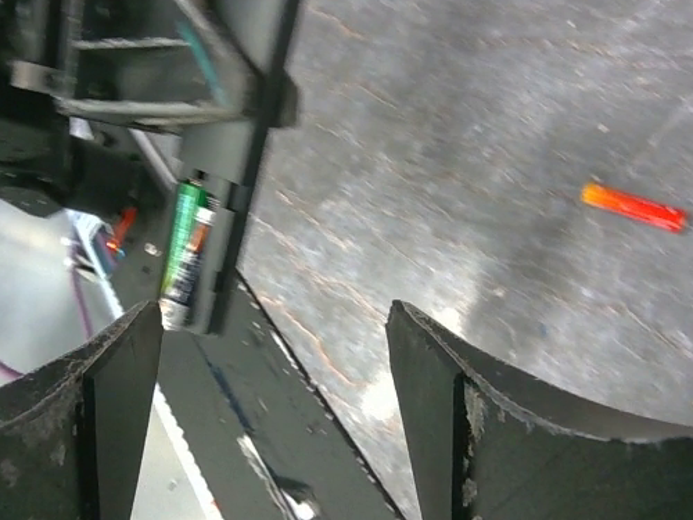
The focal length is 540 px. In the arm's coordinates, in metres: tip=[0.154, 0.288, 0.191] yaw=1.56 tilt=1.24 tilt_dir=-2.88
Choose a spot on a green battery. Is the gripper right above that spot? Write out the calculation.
Green battery: at (191, 193)
Spot straight below the gripper: (484, 347)
Gap right in the image ≈ -0.036 m
Gap up in the image ≈ 0.044 m
Image right, in the arm's axes = (cos(yaw), sin(yaw)) = (cos(1.56), sin(1.56)) = (0.011, 1.000)
Image up, in the arm's axes = (-sin(yaw), cos(yaw)) = (-1.000, 0.011)
Move = gap right · image right + gap up · image up = -0.036 · (0.011, 1.000) + 0.044 · (-1.000, 0.011) = (-0.044, -0.036) m
Target = tip + move = (0.154, 0.288) + (-0.044, -0.036) = (0.110, 0.252) m
Distance to move = √((-0.044)² + (-0.036)²) = 0.057 m
Lined up (within 0.02 m)? 0.057 ≥ 0.02, so no
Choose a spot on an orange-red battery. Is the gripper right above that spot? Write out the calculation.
Orange-red battery: at (663, 217)
Spot straight below the gripper: (484, 347)
Gap right in the image ≈ 0.088 m
Gap up in the image ≈ 0.051 m
Image right, in the arm's axes = (cos(yaw), sin(yaw)) = (cos(1.56), sin(1.56)) = (0.011, 1.000)
Image up, in the arm's axes = (-sin(yaw), cos(yaw)) = (-1.000, 0.011)
Move = gap right · image right + gap up · image up = 0.088 · (0.011, 1.000) + 0.051 · (-1.000, 0.011) = (-0.050, 0.089) m
Target = tip + move = (0.154, 0.288) + (-0.050, 0.089) = (0.104, 0.377) m
Distance to move = √((-0.050)² + 0.089²) = 0.102 m
Lined up (within 0.02 m)? 0.102 ≥ 0.02, so no
